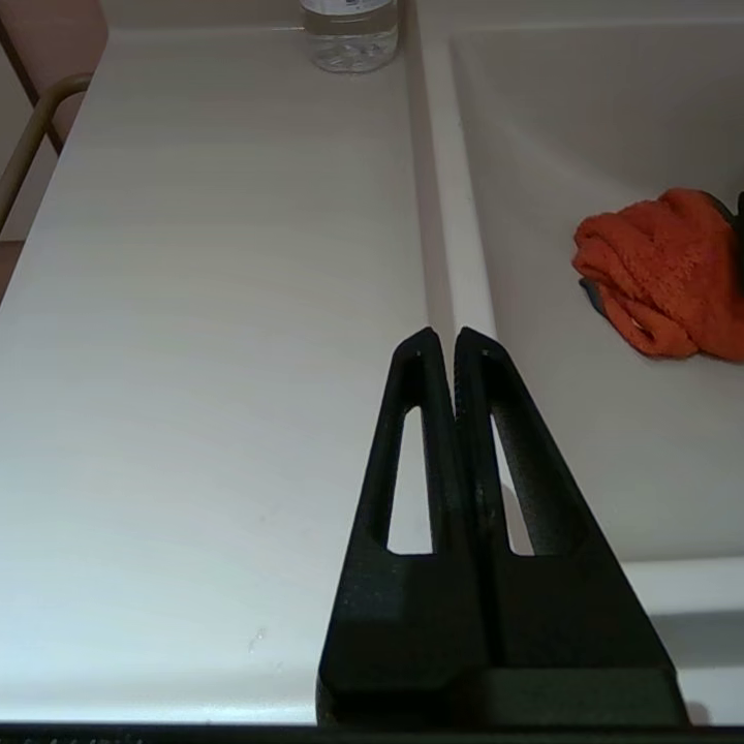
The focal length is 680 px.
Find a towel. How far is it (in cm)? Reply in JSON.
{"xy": [656, 249], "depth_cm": 37.6}
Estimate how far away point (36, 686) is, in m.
0.25
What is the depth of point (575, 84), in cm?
42.6
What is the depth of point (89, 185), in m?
0.43
